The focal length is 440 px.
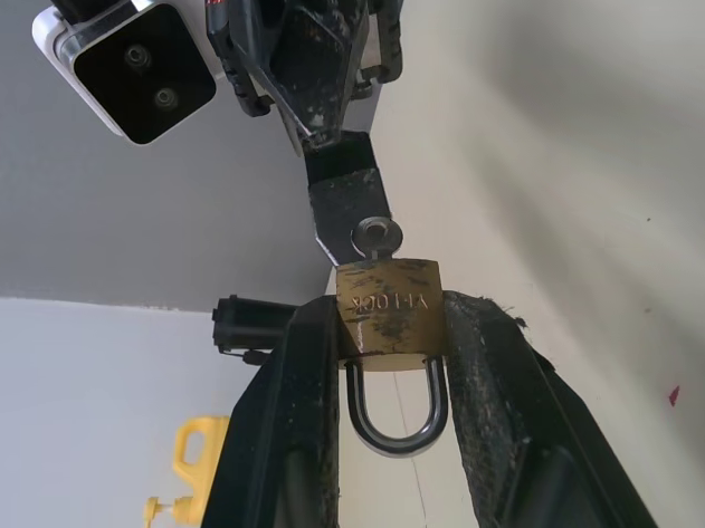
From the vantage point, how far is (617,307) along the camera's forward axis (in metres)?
0.163

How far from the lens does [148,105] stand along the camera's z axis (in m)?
0.159

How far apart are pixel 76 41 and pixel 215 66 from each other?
4.3 cm

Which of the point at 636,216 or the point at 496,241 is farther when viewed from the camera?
the point at 496,241

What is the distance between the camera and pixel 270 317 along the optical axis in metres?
0.601

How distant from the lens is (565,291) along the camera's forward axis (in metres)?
0.191

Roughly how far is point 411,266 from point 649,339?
107 mm

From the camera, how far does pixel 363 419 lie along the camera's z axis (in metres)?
0.101

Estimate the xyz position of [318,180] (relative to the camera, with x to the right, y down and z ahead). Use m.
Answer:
(-0.010, -0.026, 0.136)

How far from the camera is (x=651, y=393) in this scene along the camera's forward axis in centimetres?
14.7

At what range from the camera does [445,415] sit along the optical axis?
3.79 inches

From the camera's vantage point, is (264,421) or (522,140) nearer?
(264,421)

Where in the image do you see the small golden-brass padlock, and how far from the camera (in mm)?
(388, 308), 92 mm

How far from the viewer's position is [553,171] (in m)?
0.206

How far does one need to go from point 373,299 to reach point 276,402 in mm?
35

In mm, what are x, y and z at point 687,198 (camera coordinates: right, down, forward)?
(108, -21, 140)

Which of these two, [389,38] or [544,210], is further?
[544,210]
